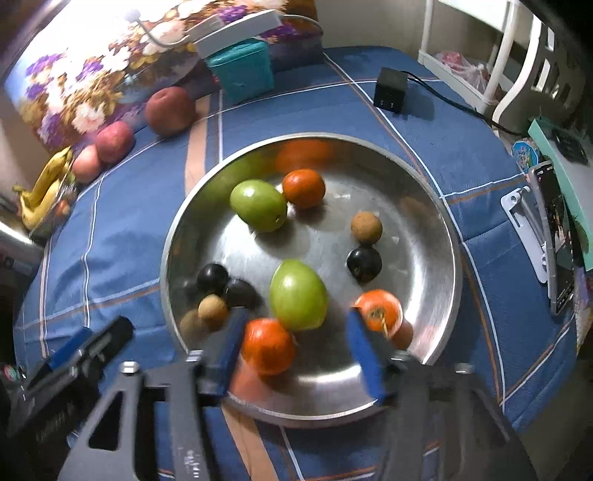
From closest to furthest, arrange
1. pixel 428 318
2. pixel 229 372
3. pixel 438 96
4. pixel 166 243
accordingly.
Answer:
1. pixel 229 372
2. pixel 428 318
3. pixel 166 243
4. pixel 438 96

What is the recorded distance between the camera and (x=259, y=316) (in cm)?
17.1

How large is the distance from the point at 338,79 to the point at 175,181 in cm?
26.9

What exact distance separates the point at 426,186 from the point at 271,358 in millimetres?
169

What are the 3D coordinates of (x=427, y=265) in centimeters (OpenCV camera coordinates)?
(10.2, 0.9, 15.5)

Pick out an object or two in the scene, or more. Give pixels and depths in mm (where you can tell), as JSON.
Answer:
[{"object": "round steel tray", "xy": [426, 207], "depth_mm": 155}, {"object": "stand", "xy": [519, 219]}, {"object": "black adapter", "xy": [390, 90], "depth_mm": 198}]

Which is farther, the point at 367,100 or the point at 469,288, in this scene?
the point at 367,100

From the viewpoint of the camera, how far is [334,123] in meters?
0.224

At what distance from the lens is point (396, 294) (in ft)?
0.529

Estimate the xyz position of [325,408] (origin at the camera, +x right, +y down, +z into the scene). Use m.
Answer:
(0.020, 0.100, 0.122)

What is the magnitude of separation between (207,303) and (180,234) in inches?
2.53

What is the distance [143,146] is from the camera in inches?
10.62

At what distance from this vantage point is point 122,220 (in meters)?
0.223

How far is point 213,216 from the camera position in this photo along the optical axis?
0.193 metres

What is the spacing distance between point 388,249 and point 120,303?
0.274 metres

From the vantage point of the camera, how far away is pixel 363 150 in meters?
0.174

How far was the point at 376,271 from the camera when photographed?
0.502 ft

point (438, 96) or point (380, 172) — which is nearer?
point (380, 172)
